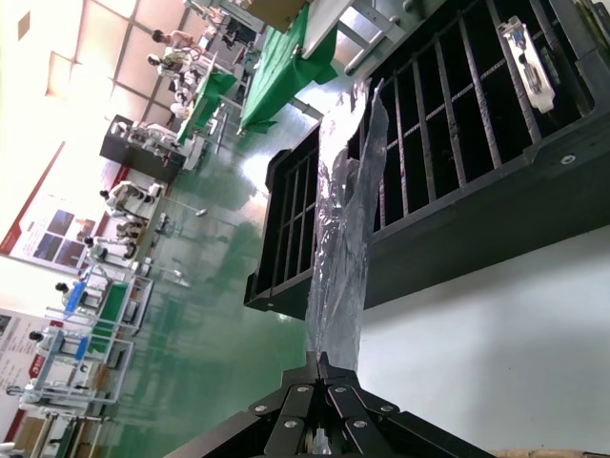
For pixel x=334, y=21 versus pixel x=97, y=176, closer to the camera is pixel x=334, y=21.
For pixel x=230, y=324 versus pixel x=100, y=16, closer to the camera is pixel x=230, y=324.
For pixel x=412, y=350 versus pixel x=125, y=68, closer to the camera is pixel x=412, y=350.
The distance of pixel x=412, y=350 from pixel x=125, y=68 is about 8.6 m.
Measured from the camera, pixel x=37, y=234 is 6.7 m away.
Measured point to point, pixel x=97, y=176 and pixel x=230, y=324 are 5.9 m apart.
